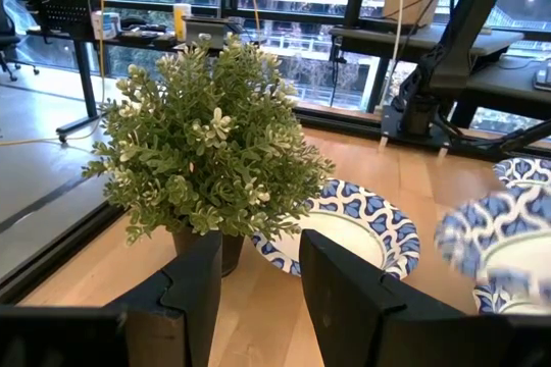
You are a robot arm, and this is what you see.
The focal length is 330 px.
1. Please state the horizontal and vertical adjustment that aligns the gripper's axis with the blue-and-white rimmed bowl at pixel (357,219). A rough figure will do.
Right: 15 cm, then down: 13 cm.
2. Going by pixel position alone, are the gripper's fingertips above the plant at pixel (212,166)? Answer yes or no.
No.
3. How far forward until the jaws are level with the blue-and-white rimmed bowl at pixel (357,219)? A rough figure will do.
~30 cm.
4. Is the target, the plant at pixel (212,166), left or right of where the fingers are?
Left.
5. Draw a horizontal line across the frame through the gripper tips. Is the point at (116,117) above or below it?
Above.
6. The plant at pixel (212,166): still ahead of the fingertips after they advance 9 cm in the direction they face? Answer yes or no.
Yes.
